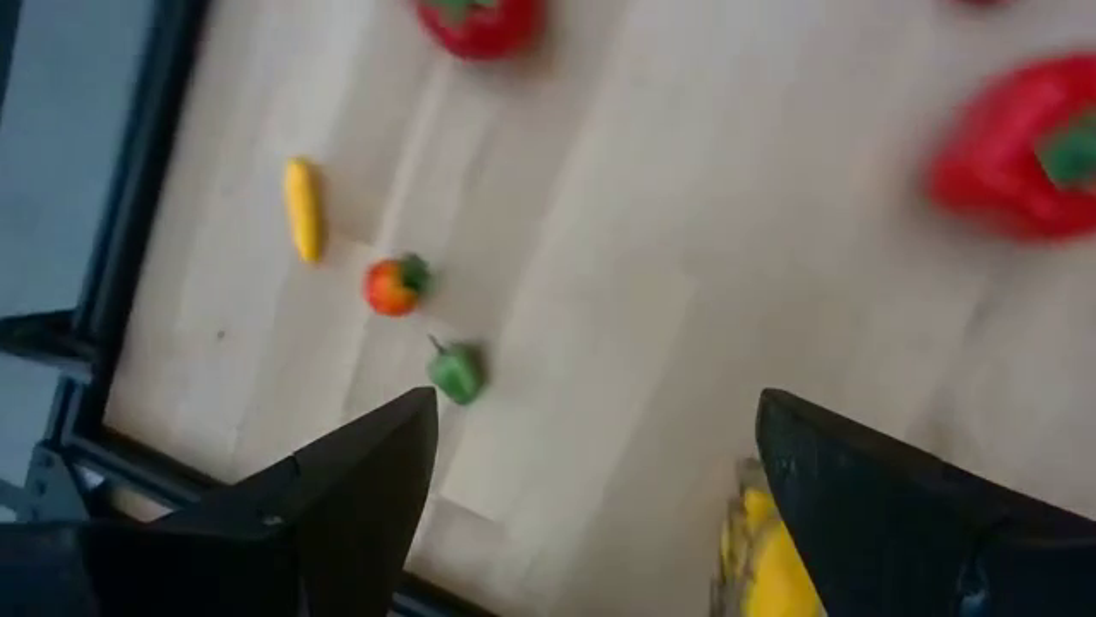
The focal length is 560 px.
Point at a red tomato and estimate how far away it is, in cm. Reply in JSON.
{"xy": [485, 28], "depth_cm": 26.5}
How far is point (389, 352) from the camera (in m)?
0.35
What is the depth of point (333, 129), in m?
0.33
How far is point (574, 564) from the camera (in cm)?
34.7
